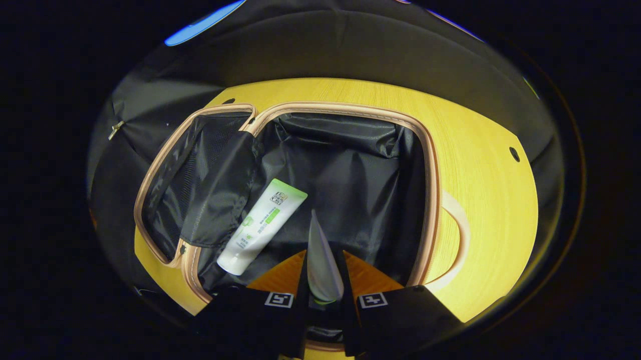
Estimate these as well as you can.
- Seen from the camera, which is farther off, the surface at (245, 295) or the surface at (247, 231)?
- Farther: the surface at (247, 231)
- What depth would a depth sensor at the camera report for the surface at (344, 199)? (in mm)
- I'd say 197 mm.
- distance from camera to the surface at (453, 151)? (in mm)
- 212 mm.
- Is the surface at (214, 116) less than 100 mm out from the lens?
- no
- Which is more close to camera, the surface at (307, 218) or the surface at (408, 215)?
- The nearer one is the surface at (408, 215).
